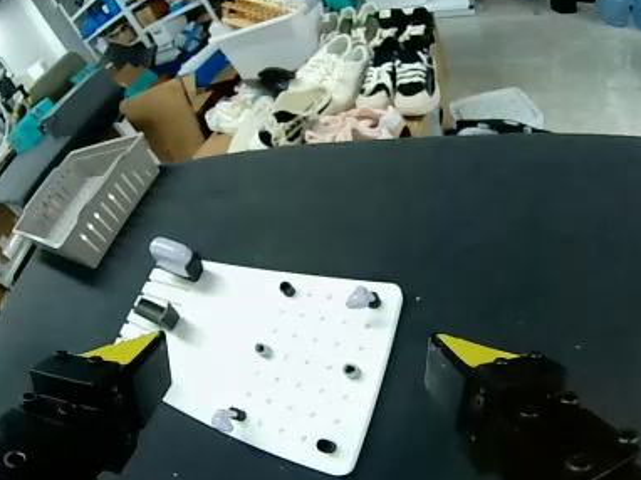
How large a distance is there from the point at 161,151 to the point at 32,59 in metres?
3.880

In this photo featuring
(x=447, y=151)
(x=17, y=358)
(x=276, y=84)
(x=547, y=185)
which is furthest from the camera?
(x=276, y=84)

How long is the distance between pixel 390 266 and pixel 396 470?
174 mm

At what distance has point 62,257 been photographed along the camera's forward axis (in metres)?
0.547

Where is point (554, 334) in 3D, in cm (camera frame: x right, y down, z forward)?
(17.6, 7.5, 21.8)

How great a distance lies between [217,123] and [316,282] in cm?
91.7

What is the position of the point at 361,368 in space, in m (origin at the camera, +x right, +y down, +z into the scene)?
(0.032, 0.098, 0.256)

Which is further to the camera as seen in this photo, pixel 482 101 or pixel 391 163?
pixel 482 101

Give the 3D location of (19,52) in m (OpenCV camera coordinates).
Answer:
(-4.008, -2.404, 2.920)

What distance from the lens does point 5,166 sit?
6.848 ft

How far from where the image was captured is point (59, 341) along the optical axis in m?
0.407

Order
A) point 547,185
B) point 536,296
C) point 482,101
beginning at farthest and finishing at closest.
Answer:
point 482,101 → point 547,185 → point 536,296

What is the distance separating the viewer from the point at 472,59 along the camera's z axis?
1774 millimetres

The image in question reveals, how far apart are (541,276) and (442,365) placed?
209 mm

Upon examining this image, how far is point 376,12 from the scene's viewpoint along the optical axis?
99.4 centimetres

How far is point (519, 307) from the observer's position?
0.795 feet

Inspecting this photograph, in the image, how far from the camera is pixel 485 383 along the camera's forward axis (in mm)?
70

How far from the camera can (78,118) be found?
1152mm

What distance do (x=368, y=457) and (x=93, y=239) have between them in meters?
0.484

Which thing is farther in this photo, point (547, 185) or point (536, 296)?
point (547, 185)

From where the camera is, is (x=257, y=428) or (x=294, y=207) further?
(x=294, y=207)

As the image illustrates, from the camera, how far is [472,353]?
0.090 meters

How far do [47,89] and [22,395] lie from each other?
357.4 centimetres
